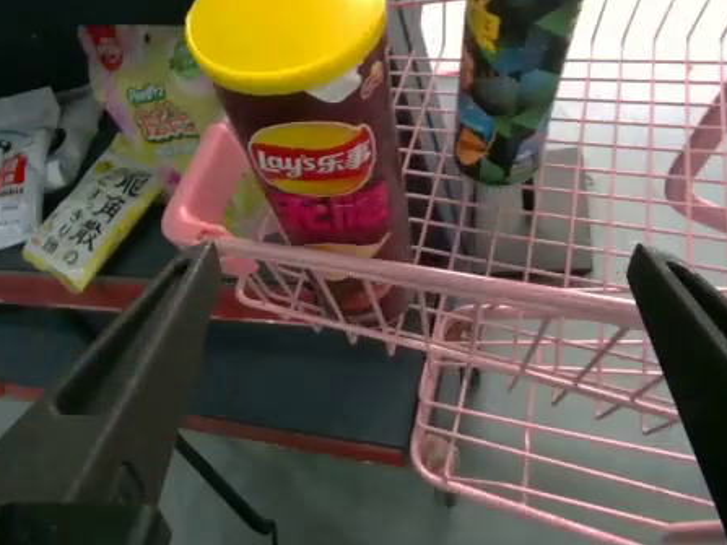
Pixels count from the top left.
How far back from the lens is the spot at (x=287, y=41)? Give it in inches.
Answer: 6.8 in.
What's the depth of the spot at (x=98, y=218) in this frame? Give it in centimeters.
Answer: 60.3 cm.
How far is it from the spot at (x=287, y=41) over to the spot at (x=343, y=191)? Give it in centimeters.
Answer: 6.9 cm.
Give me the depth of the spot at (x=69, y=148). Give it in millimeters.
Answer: 703 mm.
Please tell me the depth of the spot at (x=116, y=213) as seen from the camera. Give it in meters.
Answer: 0.600 m.
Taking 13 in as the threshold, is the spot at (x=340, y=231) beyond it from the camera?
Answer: No.
